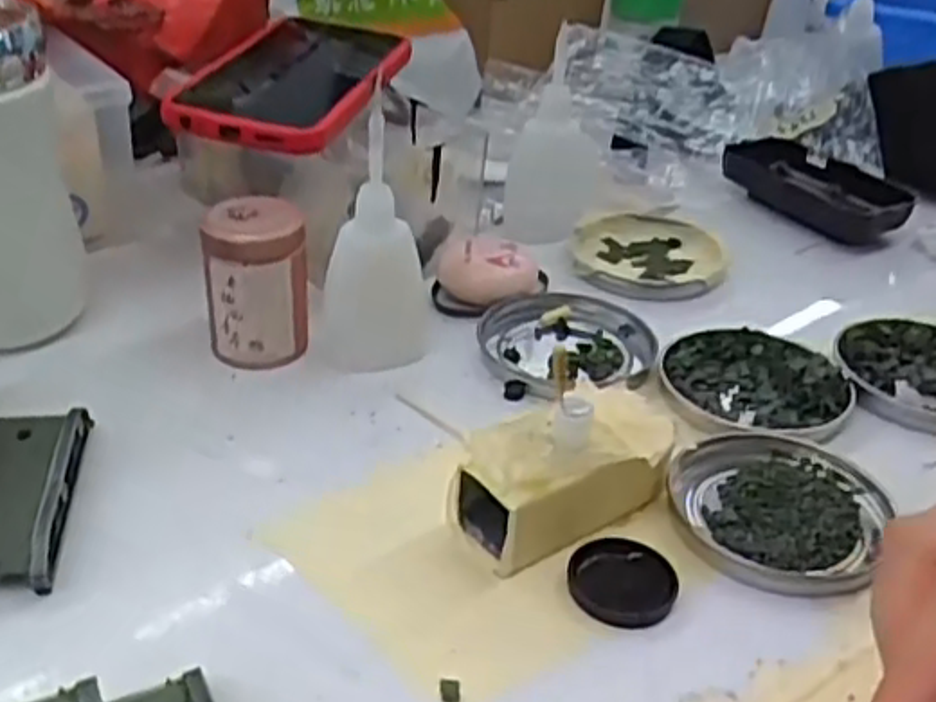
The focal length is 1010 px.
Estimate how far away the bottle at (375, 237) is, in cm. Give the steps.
Edges: (379, 86), (394, 368)
Actual size ≈ 12.2 cm
Size in pixels = sqrt((394 - 379)^2 + (368 - 86)^2) = 282 px
Depth = focal length * actual size / size in pixels = 1010 * 12.2 / 282 = 43.7 cm
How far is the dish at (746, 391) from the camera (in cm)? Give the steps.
Edges: (659, 372), (855, 392)
Actual size ≈ 8.4 cm
Size in pixels = sqrt((855 - 659)^2 + (392 - 372)^2) = 197 px
Depth = focal length * actual size / size in pixels = 1010 * 8.4 / 197 = 43.1 cm
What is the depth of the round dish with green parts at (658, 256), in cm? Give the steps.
Edges: (570, 251), (727, 262)
Actual size ≈ 8.4 cm
Size in pixels = sqrt((727 - 570)^2 + (262 - 251)^2) = 157 px
Depth = focal length * actual size / size in pixels = 1010 * 8.4 / 157 = 54.0 cm
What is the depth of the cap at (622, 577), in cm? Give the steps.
Edges: (566, 582), (679, 582)
Actual size ≈ 3.8 cm
Size in pixels = 679 - 566 = 113 px
Depth = focal length * actual size / size in pixels = 1010 * 3.8 / 113 = 34.0 cm
